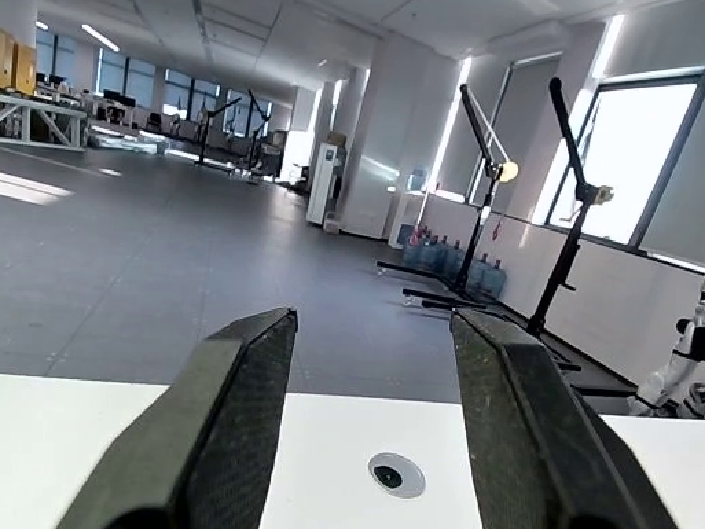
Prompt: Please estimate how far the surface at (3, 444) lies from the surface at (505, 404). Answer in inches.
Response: around 16.2 in

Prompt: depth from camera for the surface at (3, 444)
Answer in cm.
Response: around 33.1 cm

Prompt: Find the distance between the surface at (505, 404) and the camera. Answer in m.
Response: around 0.062 m

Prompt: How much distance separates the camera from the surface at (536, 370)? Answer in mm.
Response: around 62 mm

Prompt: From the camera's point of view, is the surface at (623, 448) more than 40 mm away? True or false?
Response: true

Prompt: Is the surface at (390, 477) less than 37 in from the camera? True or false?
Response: true

